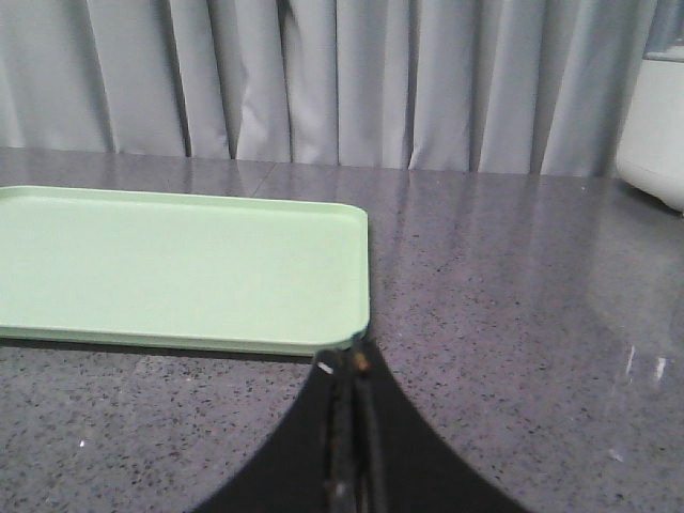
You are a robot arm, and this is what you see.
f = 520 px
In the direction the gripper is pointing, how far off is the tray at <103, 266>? Looks like 26.4 cm.
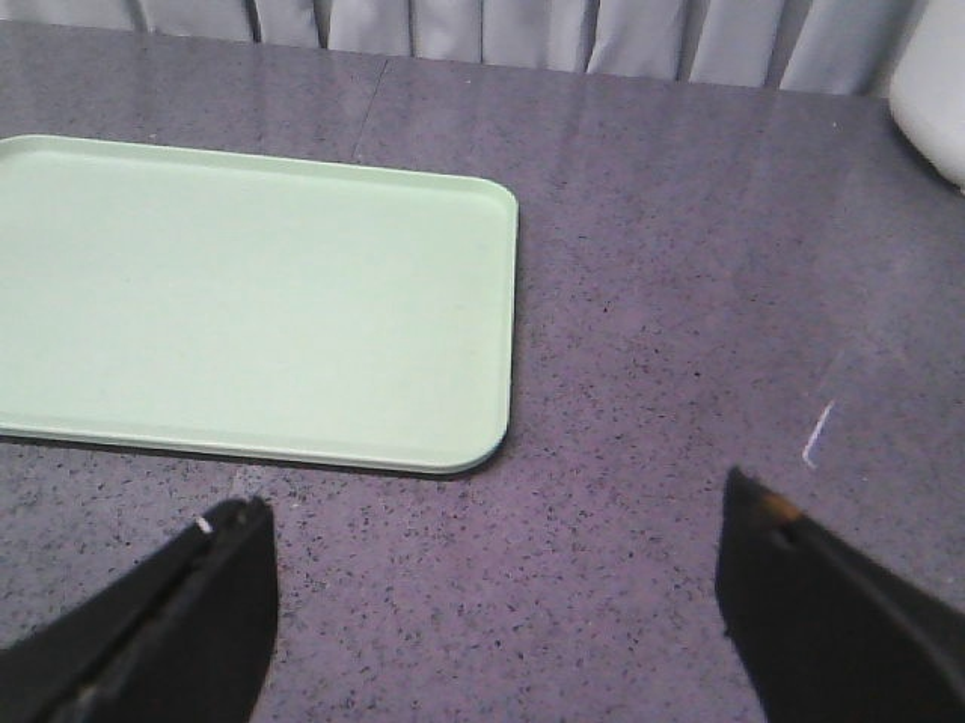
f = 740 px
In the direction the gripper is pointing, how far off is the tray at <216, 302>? Looks like 31.5 cm.
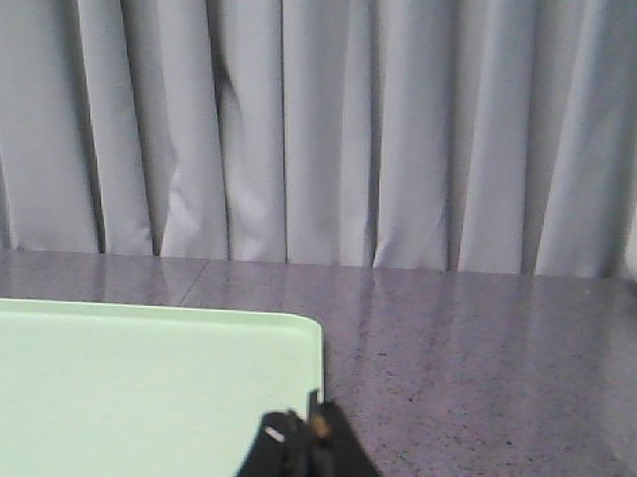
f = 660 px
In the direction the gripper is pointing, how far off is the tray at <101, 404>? Looks like 24.7 cm.
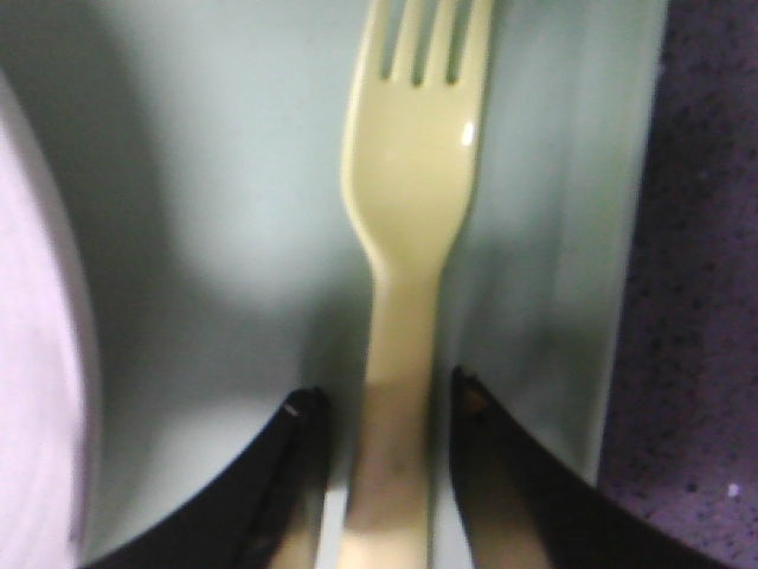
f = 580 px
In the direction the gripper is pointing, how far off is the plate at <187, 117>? Looks like 1.1 cm.
